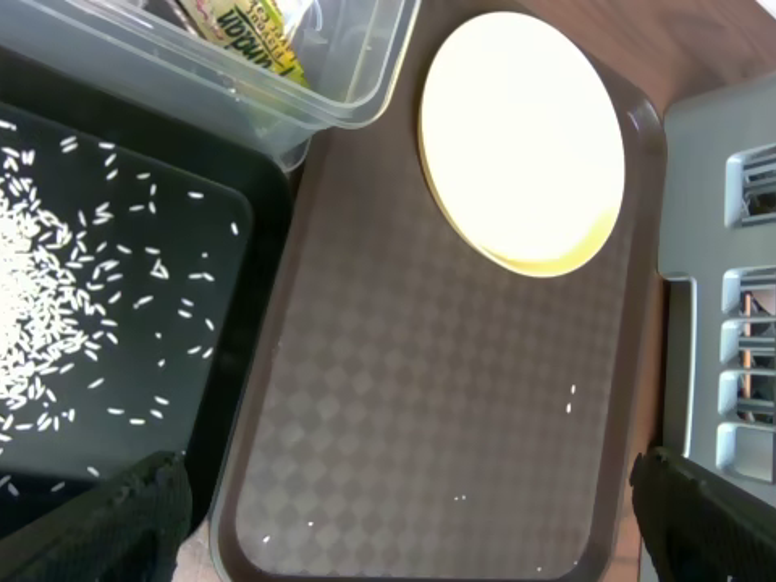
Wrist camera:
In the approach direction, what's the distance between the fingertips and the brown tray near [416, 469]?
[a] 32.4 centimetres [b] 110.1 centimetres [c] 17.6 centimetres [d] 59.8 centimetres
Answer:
c
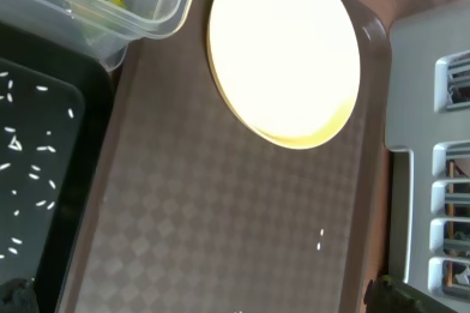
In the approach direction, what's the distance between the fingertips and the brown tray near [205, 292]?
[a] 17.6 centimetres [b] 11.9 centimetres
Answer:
a
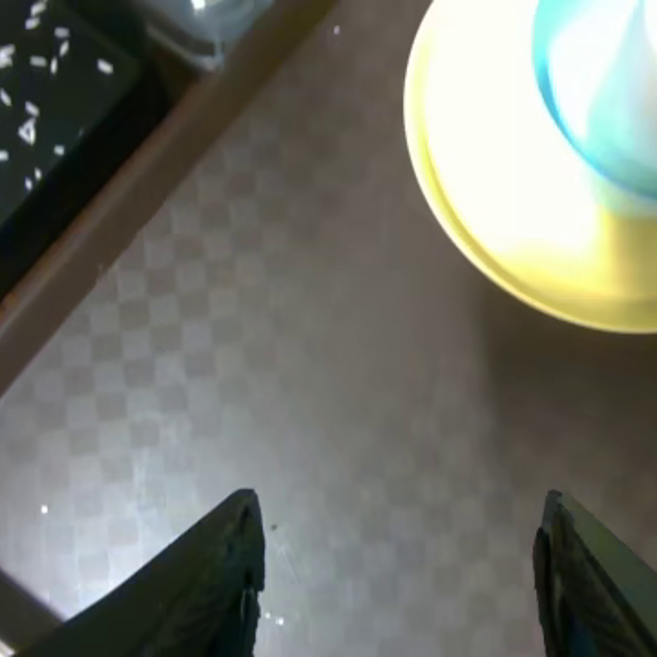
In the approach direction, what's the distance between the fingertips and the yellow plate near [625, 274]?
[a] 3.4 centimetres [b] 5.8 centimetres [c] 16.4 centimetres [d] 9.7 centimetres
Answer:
c
